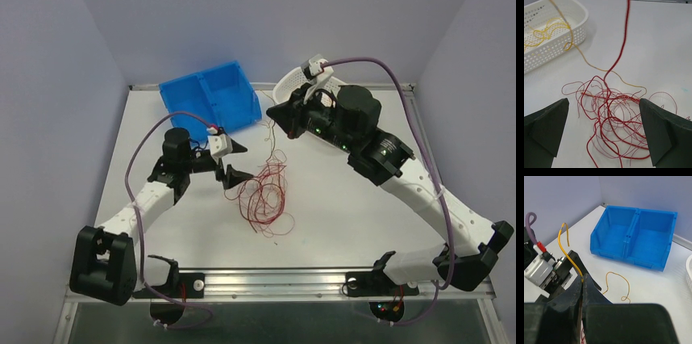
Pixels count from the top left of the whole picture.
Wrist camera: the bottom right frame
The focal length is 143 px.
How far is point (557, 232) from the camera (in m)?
0.813
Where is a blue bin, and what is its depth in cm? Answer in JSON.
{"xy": [617, 249], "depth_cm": 65.9}
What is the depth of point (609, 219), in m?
0.720
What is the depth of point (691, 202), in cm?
50.9
